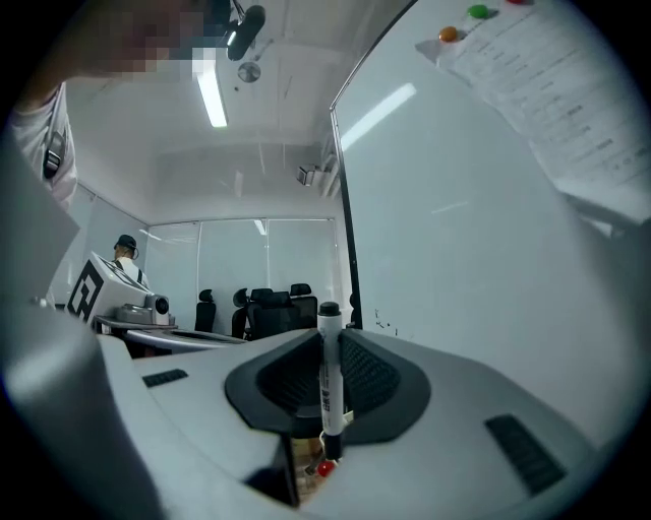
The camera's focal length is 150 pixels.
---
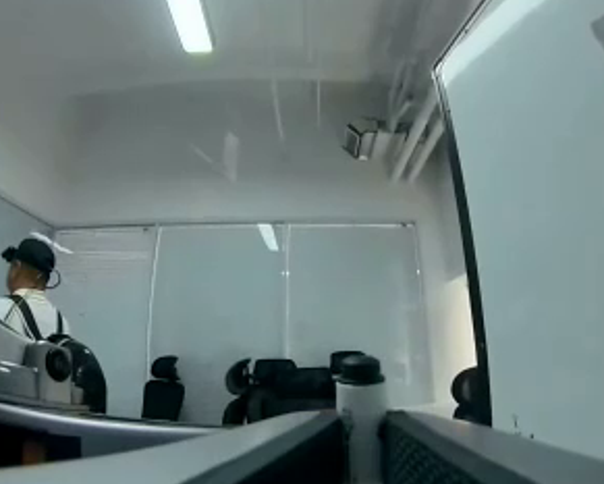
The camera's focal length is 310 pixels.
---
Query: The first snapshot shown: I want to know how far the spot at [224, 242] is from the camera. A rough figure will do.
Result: around 216 centimetres
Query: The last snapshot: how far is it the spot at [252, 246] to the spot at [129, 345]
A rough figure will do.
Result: around 135 centimetres
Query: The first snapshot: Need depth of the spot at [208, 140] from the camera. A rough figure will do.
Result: around 185 centimetres
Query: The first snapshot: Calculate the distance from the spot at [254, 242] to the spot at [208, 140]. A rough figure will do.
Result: around 206 centimetres
